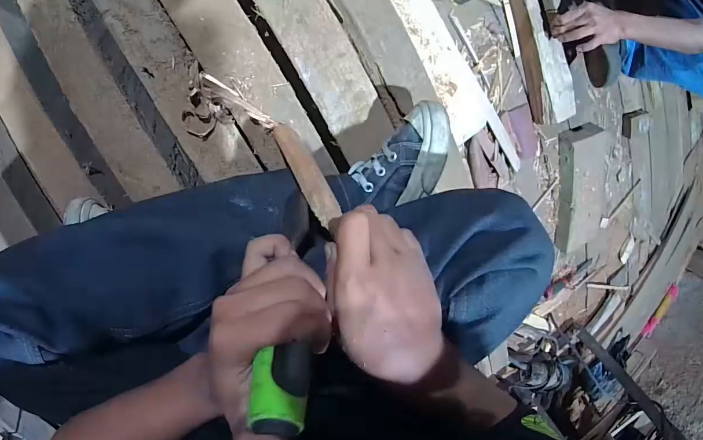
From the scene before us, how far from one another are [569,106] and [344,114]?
0.526 meters

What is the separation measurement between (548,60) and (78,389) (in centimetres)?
83.9

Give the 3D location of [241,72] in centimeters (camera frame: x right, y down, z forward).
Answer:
(-11.9, -16.7, 36.4)

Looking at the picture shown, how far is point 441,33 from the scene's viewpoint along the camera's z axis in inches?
19.84

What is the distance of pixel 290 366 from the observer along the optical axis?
0.172 m

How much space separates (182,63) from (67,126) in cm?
19.7

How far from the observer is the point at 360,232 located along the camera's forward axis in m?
0.237

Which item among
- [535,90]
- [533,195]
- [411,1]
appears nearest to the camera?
[411,1]

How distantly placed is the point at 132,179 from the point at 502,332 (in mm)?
439

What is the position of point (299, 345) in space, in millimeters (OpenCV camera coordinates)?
(-25, 68, 183)

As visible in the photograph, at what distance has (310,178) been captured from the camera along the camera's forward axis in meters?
0.319

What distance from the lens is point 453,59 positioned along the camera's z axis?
0.526 meters

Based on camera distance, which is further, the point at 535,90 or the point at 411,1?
the point at 535,90

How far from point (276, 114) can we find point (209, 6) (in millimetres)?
151

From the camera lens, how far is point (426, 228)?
29.9 centimetres

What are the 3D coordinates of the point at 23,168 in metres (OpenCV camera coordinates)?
(-0.519, -0.069, 0.387)

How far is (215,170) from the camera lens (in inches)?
15.97

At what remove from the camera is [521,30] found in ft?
1.814

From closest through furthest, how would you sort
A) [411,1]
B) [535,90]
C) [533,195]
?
[411,1], [535,90], [533,195]

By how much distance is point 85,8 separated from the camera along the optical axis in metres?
0.297

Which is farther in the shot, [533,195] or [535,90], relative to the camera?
[533,195]

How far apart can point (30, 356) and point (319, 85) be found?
0.407 metres
